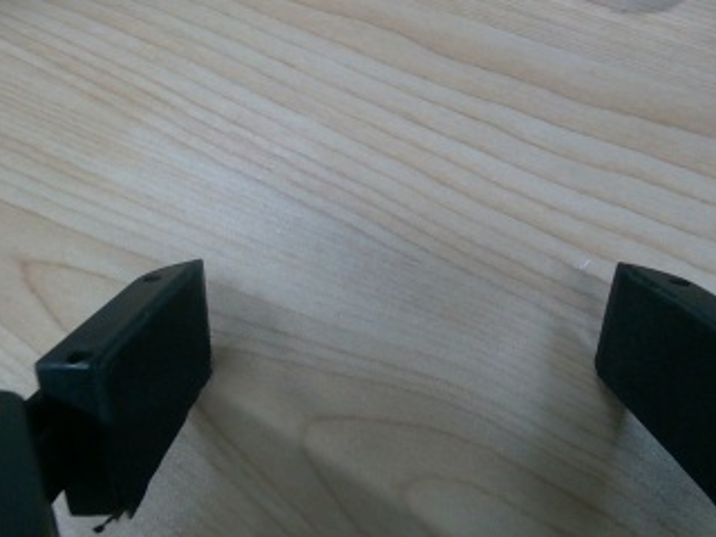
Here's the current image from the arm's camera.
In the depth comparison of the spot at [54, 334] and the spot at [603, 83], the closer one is the spot at [54, 334].
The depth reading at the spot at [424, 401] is 3.9 inches.
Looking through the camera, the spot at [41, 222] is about 4.6 inches away.
